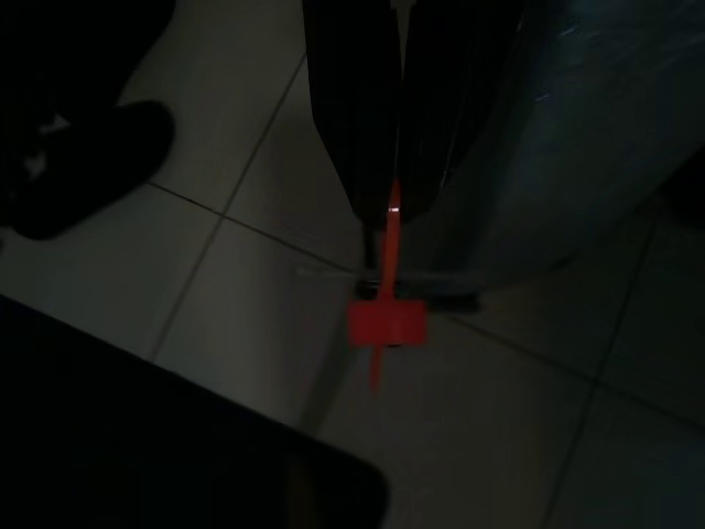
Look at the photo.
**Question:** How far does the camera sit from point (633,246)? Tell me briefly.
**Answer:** 66.7cm from the camera.

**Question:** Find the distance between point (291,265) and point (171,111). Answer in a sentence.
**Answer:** The distance is about 32.5cm.

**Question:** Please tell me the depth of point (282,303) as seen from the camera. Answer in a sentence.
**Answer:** It's roughly 66.3cm from the lens.

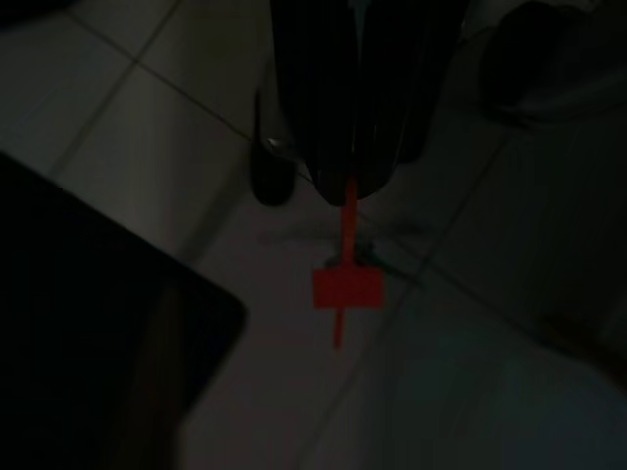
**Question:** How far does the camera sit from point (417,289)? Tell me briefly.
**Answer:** 72.5cm from the camera.

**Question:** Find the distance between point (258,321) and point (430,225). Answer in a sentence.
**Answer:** The distance is about 36.1cm.

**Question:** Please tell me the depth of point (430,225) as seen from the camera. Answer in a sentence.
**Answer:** It's roughly 72.2cm from the lens.

